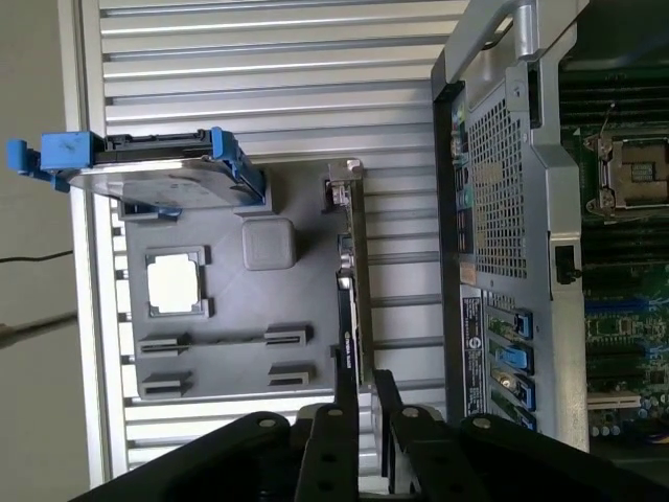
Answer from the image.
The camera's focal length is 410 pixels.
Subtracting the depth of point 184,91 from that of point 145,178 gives -134 millimeters.
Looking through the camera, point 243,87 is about 376 millimeters away.
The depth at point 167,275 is 356 millimeters.
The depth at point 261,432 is 101 millimeters.
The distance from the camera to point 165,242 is 369 millimeters.
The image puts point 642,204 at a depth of 355 millimeters.
